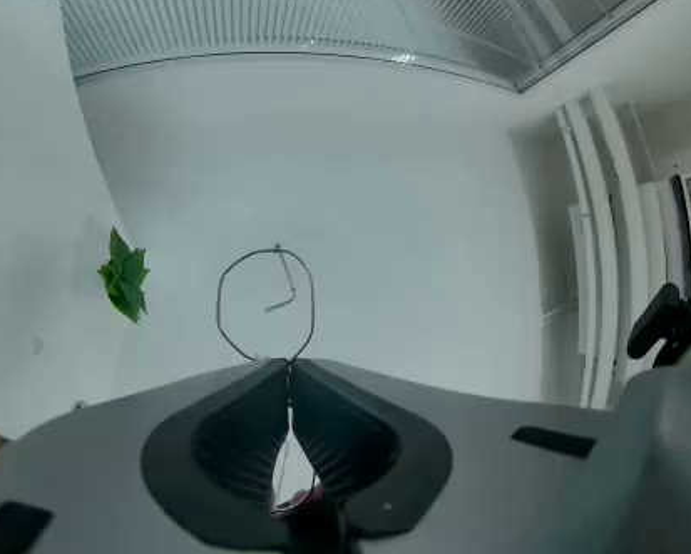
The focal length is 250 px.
camera range to the surface at column 62, row 245 (centimeters):
28.8
camera range to the surface at column 318, row 186 (centimeters):
76.6
camera range to the surface at column 496, row 205 (centimeters):
101.9
camera range to the surface at column 199, row 275 (centimeters):
62.4
camera range to the surface at column 504, row 256 (centimeters):
99.7
camera range to the surface at column 248, row 235 (centimeters):
67.6
viewer distance to the surface at column 417, row 208 (centimeters):
86.9
measured distance the surface at column 417, row 208 to the surface at column 496, row 205 (centimeters):
43.5
